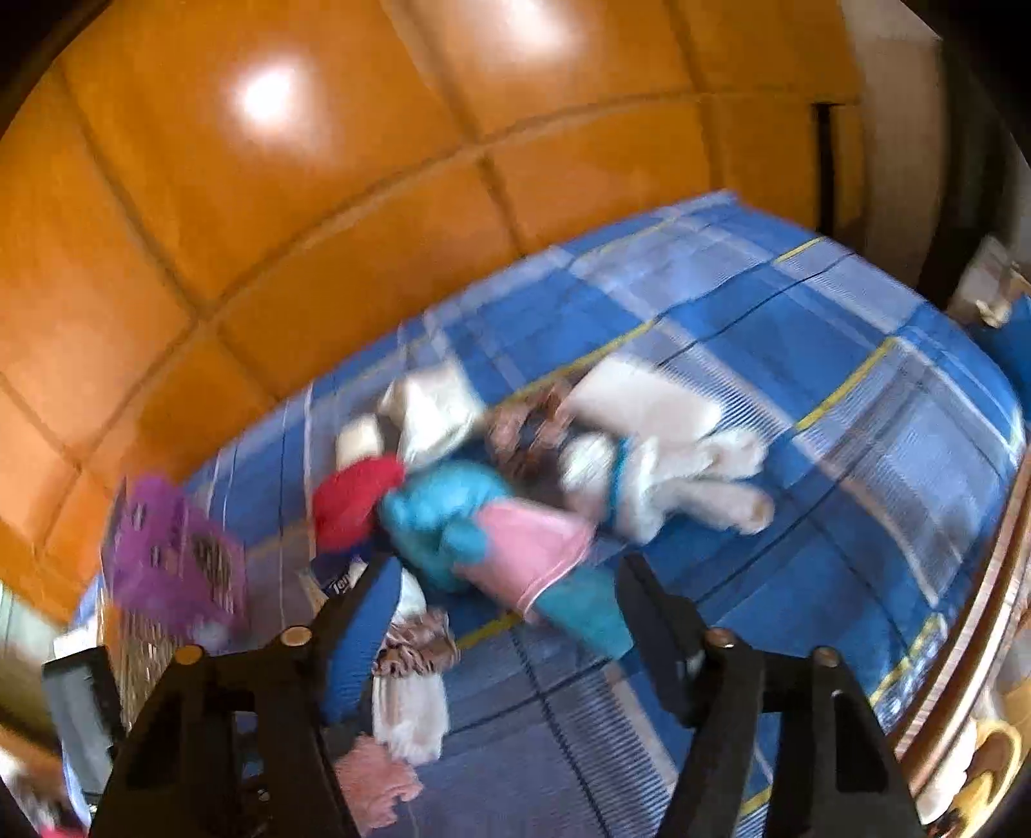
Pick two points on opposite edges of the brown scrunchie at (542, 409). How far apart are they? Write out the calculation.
Physical size ≈ 5.6 cm
Edges: (491, 453), (571, 416)
Size in pixels = √((571 − 491)² + (453 − 416)²) = 88 px
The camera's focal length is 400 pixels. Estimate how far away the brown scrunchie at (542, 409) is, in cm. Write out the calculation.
Depth = focal length × physical size ÷ size in pixels = 400 × 5.6 ÷ 88 = 25.5 cm
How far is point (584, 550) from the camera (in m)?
0.18
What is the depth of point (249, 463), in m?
0.39
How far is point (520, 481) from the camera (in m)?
0.25
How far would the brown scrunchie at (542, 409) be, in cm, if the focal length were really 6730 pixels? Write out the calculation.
Depth = focal length × physical size ÷ size in pixels = 6730 × 5.6 ÷ 88 = 428.3 cm
